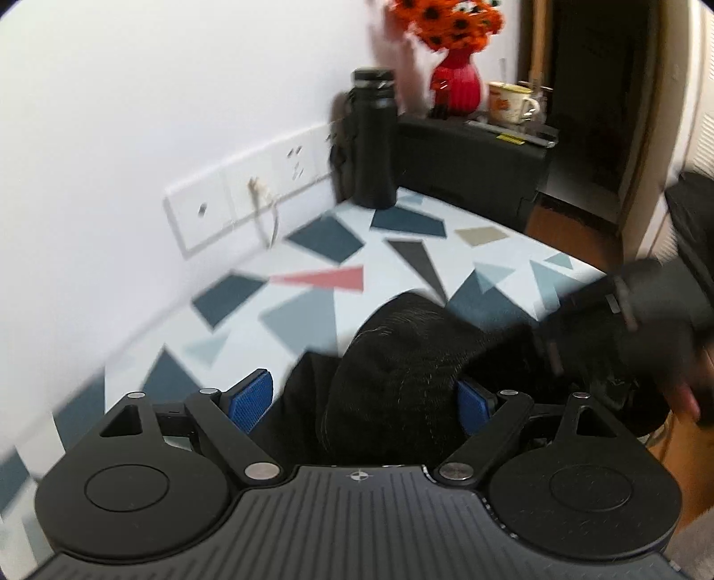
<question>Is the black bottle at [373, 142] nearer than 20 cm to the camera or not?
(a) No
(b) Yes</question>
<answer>(a) No</answer>
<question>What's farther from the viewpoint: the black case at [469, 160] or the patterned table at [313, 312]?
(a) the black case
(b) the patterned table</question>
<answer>(a) the black case</answer>
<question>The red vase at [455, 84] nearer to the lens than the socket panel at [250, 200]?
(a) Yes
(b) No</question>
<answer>(b) No</answer>
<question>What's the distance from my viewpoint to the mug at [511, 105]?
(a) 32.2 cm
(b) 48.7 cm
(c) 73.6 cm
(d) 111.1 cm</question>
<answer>(b) 48.7 cm</answer>
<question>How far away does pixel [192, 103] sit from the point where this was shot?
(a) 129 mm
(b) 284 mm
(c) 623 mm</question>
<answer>(b) 284 mm</answer>
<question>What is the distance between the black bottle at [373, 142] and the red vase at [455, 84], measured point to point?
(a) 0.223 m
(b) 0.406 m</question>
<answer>(a) 0.223 m</answer>
